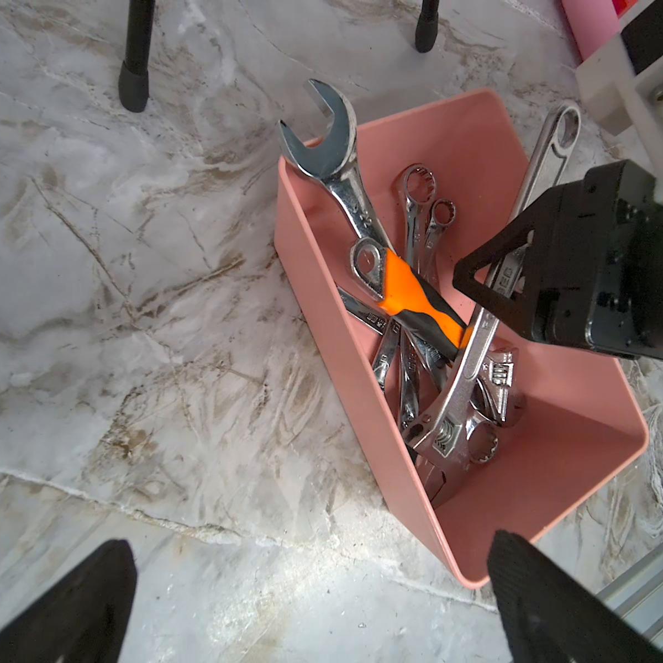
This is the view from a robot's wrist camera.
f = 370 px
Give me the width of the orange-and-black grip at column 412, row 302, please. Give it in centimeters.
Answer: Roughly 2.6 centimeters.
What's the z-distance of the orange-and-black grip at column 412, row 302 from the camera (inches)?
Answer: Roughly 8.2 inches.
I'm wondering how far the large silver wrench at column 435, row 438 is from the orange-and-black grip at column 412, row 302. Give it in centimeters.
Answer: Roughly 8.5 centimeters.
